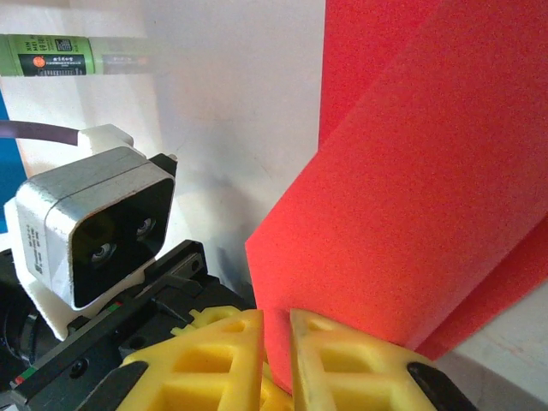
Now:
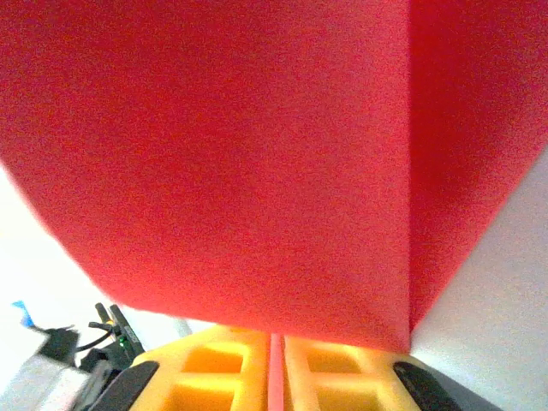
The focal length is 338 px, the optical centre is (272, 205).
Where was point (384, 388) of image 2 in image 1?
on the gripper
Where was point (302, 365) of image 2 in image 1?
on the gripper
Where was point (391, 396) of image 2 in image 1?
on the gripper
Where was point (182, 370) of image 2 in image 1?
on the gripper
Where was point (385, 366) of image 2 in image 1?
on the gripper
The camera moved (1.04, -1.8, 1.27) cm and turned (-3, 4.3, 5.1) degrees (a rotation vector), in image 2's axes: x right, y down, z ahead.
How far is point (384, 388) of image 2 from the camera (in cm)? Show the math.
Same point in image 1: it moves with the camera, so can't triangulate
Depth by eye: about 5.7 cm
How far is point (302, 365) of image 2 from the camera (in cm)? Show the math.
Same point in image 1: it moves with the camera, so can't triangulate
Depth by eye: about 6.3 cm
